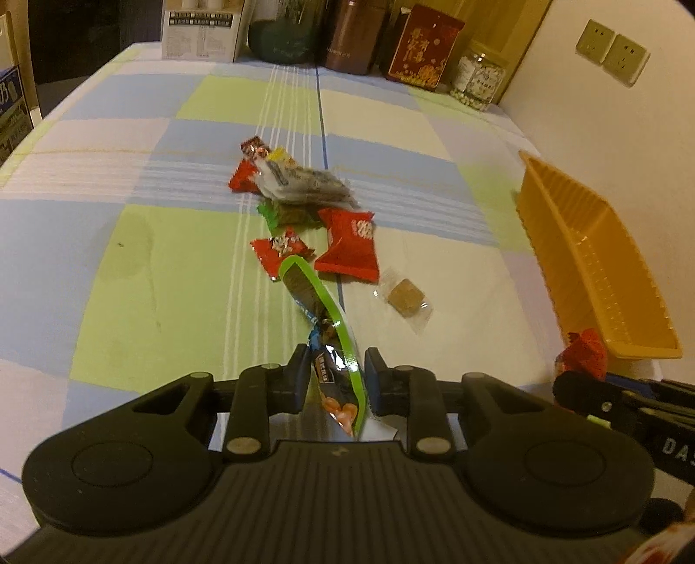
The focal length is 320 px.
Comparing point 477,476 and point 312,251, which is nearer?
point 477,476

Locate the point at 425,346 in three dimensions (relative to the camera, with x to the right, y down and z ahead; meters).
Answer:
(0.062, 0.051, 0.222)

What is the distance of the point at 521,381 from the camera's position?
0.721 ft

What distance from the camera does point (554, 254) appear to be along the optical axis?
27.6cm

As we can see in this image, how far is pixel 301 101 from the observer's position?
1.320 ft

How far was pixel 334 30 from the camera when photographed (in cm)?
45.3

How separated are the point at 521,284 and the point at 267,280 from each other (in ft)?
0.789

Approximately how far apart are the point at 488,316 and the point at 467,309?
0.021 m

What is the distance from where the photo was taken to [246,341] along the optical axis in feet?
0.633

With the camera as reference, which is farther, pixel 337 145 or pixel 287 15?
pixel 287 15

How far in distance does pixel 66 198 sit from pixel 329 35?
497mm

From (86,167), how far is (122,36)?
1.834 ft

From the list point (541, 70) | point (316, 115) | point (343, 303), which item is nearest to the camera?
point (343, 303)

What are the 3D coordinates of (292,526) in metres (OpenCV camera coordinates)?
(-0.007, 0.040, 0.040)

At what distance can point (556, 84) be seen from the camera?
19.17 inches

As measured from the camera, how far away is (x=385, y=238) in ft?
0.908

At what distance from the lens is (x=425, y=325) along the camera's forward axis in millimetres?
232

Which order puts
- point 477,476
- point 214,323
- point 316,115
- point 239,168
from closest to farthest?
point 477,476 → point 214,323 → point 239,168 → point 316,115

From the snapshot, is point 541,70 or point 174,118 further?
point 541,70

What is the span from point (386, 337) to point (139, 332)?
0.163 meters

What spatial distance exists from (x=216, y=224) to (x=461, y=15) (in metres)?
0.670

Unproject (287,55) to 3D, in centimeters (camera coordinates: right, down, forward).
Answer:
(-8.8, -37.7, 46.2)

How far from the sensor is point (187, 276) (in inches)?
8.12
